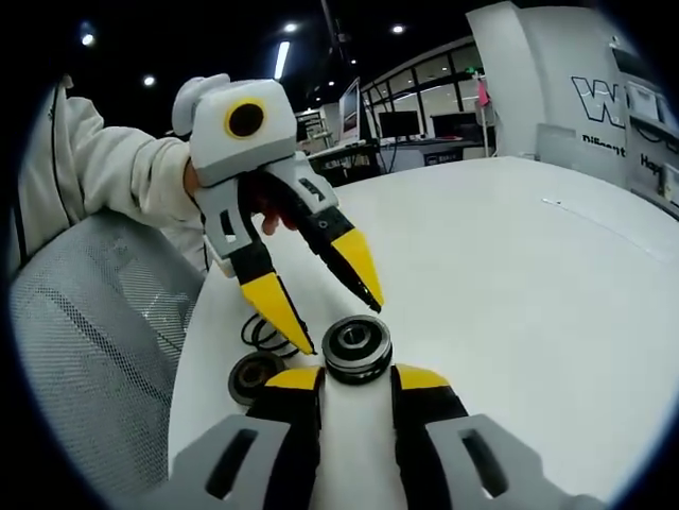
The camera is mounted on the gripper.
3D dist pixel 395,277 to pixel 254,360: 13.5 centimetres
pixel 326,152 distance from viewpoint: 69.0 centimetres
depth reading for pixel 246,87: 9.4 centimetres
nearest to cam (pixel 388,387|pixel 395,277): Pixel 388,387
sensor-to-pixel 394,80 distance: 348.6 centimetres
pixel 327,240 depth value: 12.8 centimetres
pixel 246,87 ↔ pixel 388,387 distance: 19.4 centimetres
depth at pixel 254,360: 12.1 centimetres
